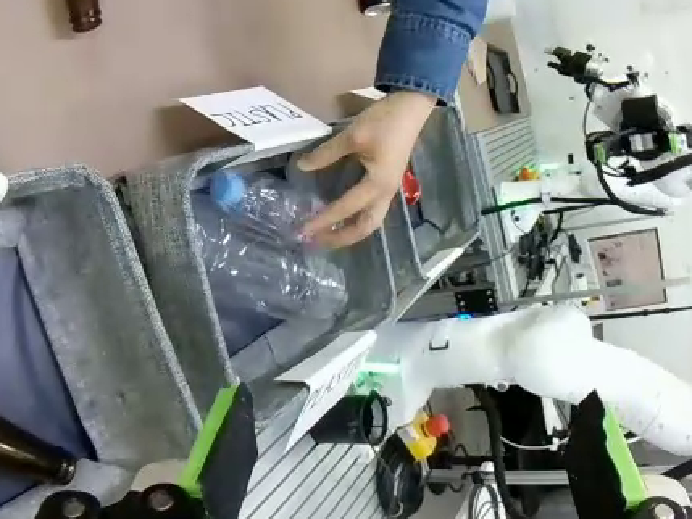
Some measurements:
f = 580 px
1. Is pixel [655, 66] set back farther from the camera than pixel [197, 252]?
Yes.
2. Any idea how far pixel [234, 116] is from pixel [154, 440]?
Just about 27.3 cm.
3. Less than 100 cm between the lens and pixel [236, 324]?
Yes.
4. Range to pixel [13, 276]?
35.5 cm or so.
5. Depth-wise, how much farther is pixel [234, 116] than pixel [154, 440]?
Pixel [234, 116] is 10.5 cm farther back.
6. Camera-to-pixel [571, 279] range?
Around 246.8 cm.
